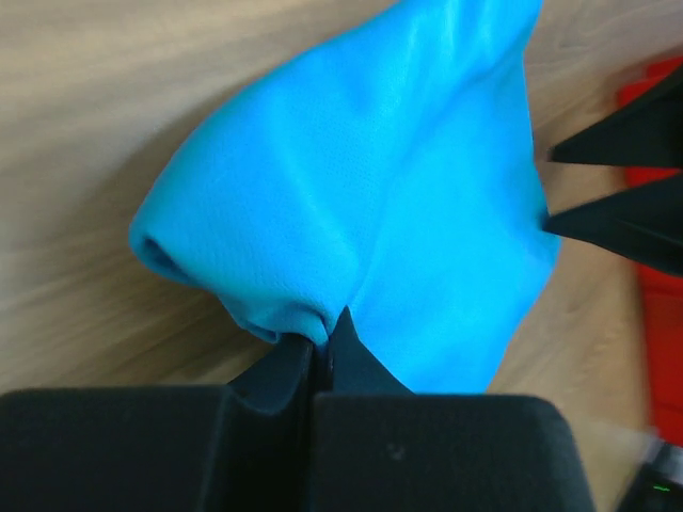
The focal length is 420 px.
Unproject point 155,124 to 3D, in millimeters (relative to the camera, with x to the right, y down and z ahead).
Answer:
(-70, -50, 153)

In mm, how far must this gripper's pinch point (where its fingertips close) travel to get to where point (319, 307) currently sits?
21

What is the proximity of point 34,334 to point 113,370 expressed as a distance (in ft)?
0.092

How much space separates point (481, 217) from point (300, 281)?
0.482 feet

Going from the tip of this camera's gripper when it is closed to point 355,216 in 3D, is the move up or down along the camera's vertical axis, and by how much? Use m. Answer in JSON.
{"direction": "up", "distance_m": 0.035}

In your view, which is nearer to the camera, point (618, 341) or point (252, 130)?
point (252, 130)

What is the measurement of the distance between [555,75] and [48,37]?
12.53 inches

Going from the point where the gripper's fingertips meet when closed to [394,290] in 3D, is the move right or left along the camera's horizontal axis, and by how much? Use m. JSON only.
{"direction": "right", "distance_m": 0.030}

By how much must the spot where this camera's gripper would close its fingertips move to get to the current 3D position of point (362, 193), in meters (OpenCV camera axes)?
(0.013, -0.044, 0.008)

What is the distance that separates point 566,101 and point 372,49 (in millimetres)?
225

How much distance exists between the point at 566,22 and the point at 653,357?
0.364 meters

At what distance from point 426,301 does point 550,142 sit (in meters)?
0.188

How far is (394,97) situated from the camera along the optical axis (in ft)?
0.565

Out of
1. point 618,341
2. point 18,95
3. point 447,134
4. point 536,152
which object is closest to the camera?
point 18,95

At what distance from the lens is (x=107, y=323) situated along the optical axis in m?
0.148

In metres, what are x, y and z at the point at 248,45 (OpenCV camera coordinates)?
(-0.040, -0.089, 0.171)

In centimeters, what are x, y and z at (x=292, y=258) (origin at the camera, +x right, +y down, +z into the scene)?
(-1.6, -0.1, 12.9)

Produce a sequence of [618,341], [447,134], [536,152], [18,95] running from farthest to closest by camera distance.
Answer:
[618,341] → [536,152] → [447,134] → [18,95]

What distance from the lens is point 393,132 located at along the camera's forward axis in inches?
6.79

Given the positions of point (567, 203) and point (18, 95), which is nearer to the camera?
point (18, 95)

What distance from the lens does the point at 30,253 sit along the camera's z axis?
0.438 feet

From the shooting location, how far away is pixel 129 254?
15.1 centimetres

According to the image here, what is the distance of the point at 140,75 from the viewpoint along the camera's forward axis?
0.149m

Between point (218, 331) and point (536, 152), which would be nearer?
point (218, 331)

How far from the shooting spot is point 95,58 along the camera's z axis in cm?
14.1

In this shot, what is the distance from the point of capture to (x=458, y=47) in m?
0.203

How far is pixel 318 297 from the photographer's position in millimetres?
129
